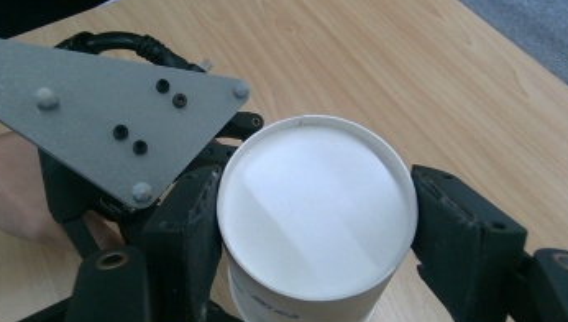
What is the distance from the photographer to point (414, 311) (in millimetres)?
264

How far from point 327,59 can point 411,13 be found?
126mm

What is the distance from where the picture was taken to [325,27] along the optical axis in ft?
1.38

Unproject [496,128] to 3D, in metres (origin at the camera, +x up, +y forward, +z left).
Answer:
(0.031, 0.344, -0.205)

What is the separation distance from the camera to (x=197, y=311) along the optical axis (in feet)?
0.24

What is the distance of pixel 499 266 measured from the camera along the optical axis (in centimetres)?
6.9

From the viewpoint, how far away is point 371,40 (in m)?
0.41

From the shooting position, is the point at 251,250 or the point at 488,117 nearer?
the point at 251,250

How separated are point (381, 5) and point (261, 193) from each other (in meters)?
0.42

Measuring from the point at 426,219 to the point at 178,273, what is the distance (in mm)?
59

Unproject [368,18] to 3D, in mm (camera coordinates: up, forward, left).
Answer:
(168, 425, -100)

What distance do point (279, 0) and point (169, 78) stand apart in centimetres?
37.1

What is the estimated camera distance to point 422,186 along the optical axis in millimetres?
90

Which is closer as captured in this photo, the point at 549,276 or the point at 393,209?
the point at 549,276

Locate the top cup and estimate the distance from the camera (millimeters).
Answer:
(317, 212), 89 millimeters

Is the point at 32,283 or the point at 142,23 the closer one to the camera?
the point at 32,283

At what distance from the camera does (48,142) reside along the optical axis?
99mm

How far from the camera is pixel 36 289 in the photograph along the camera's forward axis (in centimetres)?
28.0
